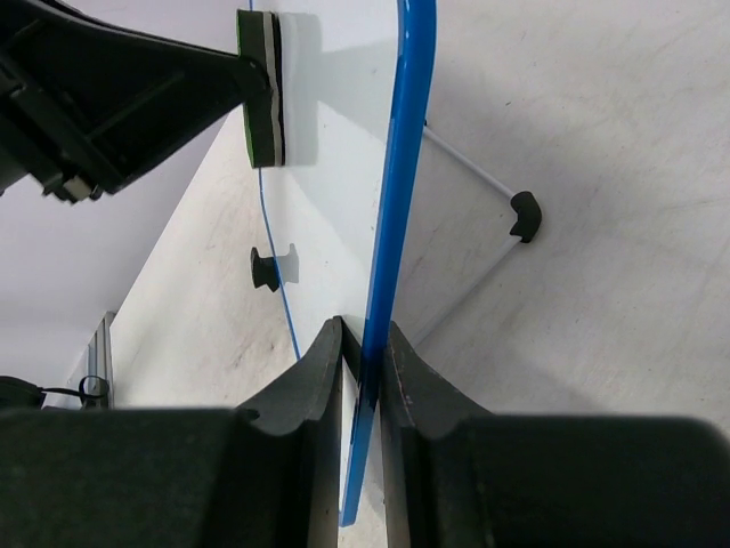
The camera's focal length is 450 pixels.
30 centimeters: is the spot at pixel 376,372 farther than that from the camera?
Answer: No
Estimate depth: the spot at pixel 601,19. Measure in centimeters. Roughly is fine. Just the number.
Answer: 23
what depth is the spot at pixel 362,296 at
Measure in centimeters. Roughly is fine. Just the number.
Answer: 12
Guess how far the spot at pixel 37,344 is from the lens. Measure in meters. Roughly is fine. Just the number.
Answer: 0.77
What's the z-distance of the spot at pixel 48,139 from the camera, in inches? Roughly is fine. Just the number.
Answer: 7
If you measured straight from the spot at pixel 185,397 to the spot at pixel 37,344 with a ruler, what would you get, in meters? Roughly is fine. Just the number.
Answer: 0.53
